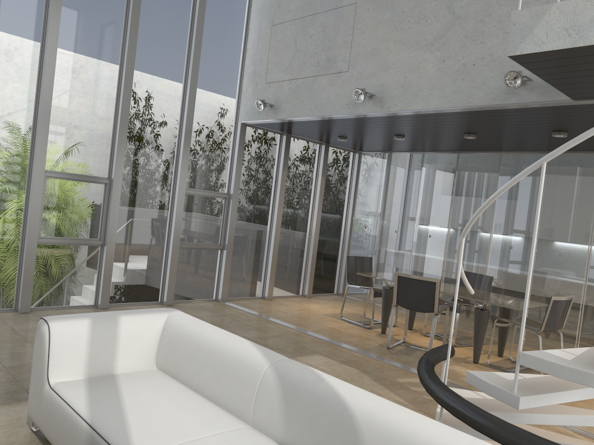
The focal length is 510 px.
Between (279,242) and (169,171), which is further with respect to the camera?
(279,242)

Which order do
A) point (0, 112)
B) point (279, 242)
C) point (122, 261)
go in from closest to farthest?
point (0, 112) → point (122, 261) → point (279, 242)

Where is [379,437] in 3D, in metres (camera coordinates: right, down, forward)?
(0.34, 0.89, 2.13)

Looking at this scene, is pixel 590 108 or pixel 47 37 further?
pixel 47 37

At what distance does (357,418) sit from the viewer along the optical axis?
224 centimetres

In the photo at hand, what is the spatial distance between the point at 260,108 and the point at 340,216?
124 inches

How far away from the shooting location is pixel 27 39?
5629 millimetres

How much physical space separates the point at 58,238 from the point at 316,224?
13.9 feet

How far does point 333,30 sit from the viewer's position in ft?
20.8

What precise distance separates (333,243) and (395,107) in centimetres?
418

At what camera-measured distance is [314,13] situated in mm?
6597

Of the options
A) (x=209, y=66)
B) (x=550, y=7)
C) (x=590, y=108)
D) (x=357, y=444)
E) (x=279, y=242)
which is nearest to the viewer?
(x=357, y=444)

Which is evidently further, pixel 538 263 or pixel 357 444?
pixel 538 263

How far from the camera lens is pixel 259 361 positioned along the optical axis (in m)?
2.77

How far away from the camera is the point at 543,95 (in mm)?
4469

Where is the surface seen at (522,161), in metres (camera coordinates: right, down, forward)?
(3.21, -0.86, 7.32)

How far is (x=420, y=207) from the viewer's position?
8.51 meters

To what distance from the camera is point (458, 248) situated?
10.1 feet

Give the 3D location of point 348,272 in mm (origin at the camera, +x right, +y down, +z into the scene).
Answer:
(754, 729, 7470)

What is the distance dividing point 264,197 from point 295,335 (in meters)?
2.68

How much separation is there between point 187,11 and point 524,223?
18.0 feet

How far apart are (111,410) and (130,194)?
14.3 feet

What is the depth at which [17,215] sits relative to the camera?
18.8ft
